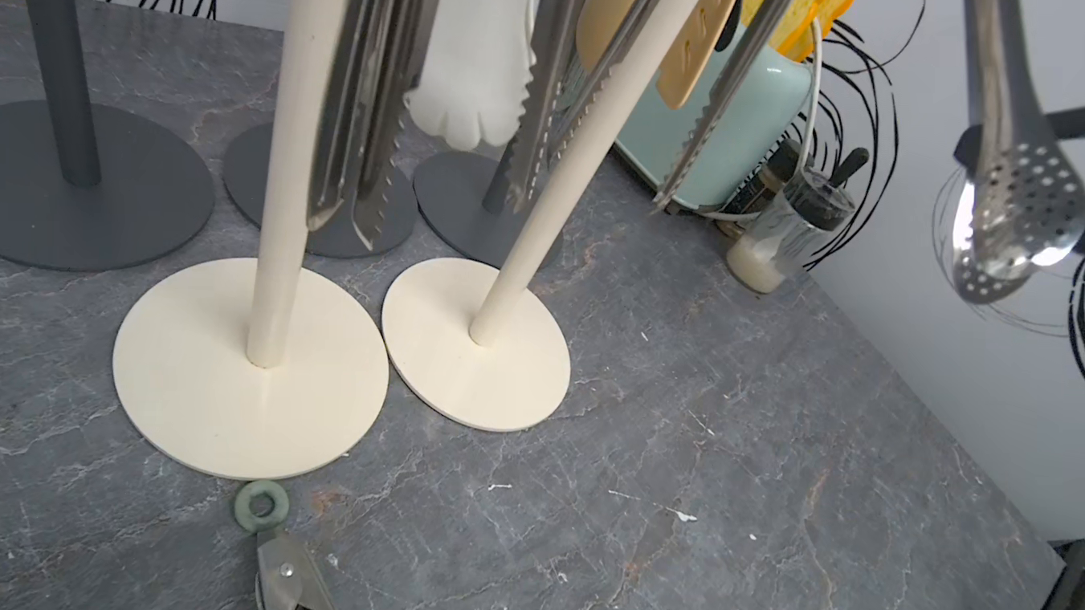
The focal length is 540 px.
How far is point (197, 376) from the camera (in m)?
0.279
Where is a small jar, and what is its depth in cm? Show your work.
Position in the image: (810, 210)
Edges: (764, 210), (811, 253)
Size in pixels = sqrt((811 - 764)^2 + (253 - 210)^2) = 64 px
Physical size: about 6.2 cm
Depth = focal length * physical size / size in pixels = 540 * 6.2 / 64 = 52.3 cm
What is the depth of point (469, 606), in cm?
27.1
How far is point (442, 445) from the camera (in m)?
0.319
